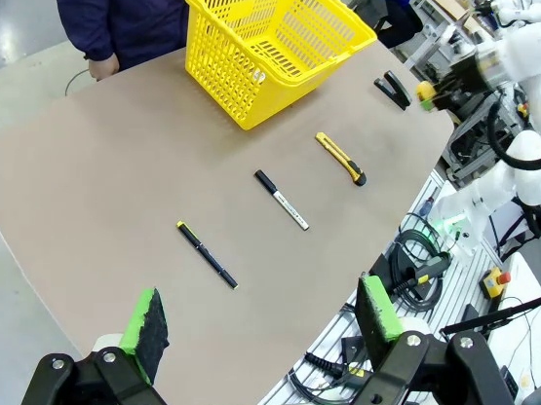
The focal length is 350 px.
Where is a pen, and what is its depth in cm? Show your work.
Location: (207, 255)
Opposite edges: (178, 222), (235, 287)
Apparent size = sqrt((235 - 178)^2 + (287 - 222)^2) = 86 px
Actual size: about 13.3 cm
Distance from the camera = focal length * actual size / apparent size = 350 * 13.3 / 86 = 54.1 cm
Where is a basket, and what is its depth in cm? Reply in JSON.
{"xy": [277, 33], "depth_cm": 81.7}
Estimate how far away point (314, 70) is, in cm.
53.1
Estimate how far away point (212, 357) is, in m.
0.464
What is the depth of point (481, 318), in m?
0.607
